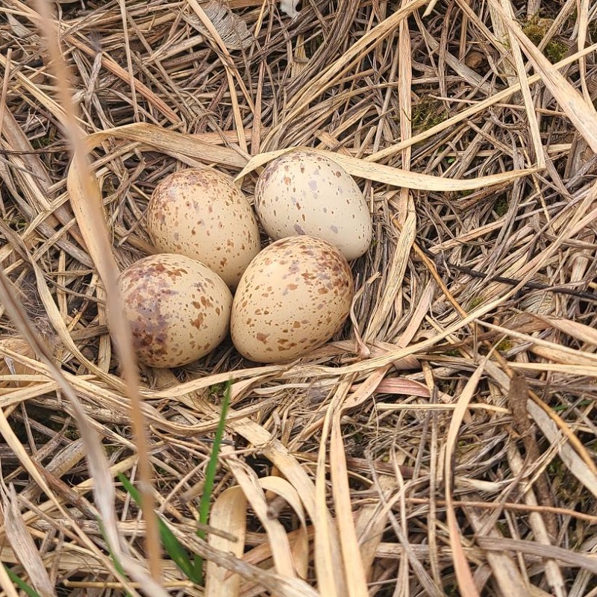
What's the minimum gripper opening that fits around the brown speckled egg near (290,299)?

around 3.3 centimetres

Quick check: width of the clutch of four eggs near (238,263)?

around 8.1 centimetres

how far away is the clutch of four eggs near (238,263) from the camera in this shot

around 32.6 centimetres

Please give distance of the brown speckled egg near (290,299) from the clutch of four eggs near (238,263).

around 3.4 centimetres

